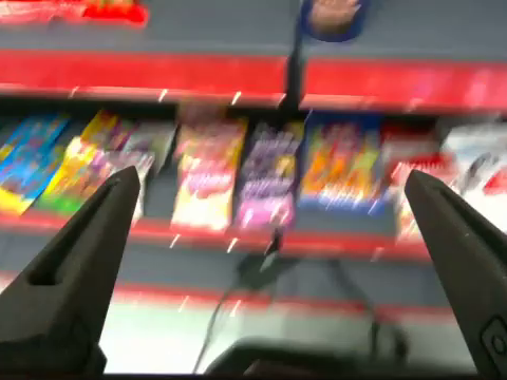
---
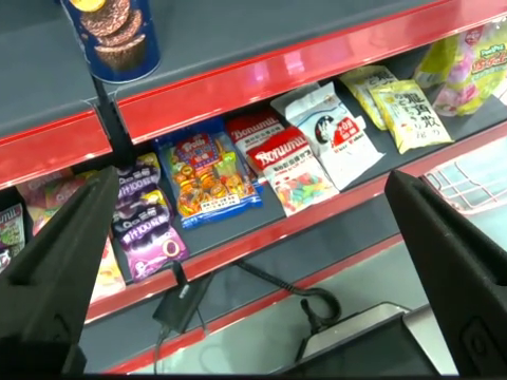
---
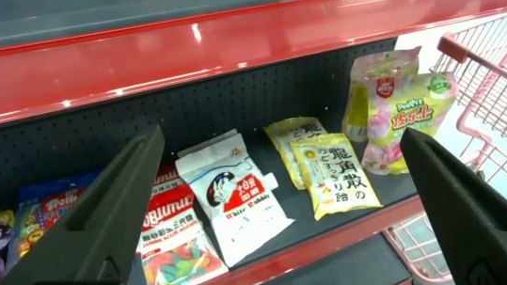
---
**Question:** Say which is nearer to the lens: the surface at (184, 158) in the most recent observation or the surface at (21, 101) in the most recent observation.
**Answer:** the surface at (21, 101) in the most recent observation

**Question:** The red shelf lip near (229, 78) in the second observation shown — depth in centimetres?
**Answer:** 31.2 centimeters

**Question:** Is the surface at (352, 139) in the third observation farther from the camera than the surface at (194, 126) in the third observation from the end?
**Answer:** no

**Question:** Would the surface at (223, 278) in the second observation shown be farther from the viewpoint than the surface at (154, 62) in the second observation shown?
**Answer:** yes

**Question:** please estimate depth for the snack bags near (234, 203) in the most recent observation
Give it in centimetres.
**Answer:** 54.1 centimeters

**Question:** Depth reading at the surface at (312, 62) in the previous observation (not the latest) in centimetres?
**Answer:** 34.0 centimeters

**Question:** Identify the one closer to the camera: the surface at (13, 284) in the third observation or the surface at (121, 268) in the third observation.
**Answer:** the surface at (13, 284) in the third observation

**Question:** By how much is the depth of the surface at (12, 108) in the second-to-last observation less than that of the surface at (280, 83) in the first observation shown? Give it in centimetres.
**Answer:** 5.9 centimeters

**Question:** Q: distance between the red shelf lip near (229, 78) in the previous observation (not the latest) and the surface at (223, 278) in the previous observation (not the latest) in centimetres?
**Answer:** 79.6 centimeters

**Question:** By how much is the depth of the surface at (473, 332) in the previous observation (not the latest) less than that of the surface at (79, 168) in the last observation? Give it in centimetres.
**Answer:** 51.4 centimeters

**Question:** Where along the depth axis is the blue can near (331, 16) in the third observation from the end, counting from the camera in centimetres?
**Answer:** 29.8 centimeters

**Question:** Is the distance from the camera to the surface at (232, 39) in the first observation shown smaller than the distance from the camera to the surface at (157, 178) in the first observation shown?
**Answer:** yes

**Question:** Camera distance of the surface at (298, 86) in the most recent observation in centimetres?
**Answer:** 68.7 centimeters

